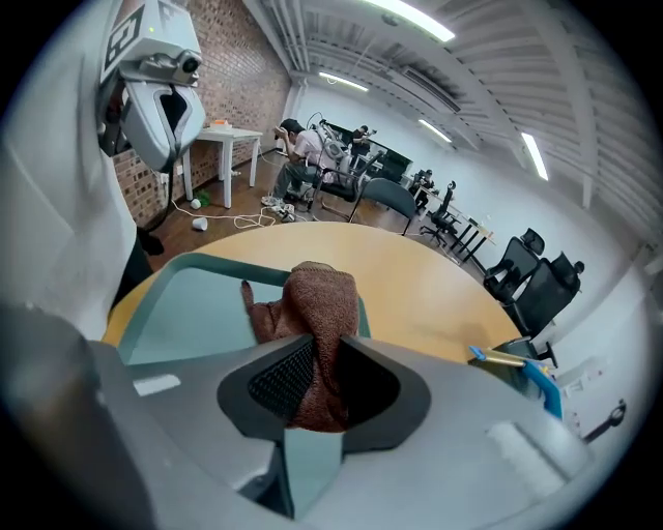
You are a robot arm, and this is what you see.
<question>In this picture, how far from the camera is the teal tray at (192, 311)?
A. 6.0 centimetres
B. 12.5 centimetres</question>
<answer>B</answer>
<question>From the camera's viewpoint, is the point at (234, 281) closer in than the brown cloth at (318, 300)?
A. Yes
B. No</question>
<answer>B</answer>
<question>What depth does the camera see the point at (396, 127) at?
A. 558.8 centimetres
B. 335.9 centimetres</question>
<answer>B</answer>
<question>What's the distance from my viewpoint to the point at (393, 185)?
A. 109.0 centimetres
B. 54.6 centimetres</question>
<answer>A</answer>
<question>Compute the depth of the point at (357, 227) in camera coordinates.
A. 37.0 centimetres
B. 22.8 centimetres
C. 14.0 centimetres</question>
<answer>A</answer>
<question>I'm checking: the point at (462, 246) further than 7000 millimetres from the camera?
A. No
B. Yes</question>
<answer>A</answer>
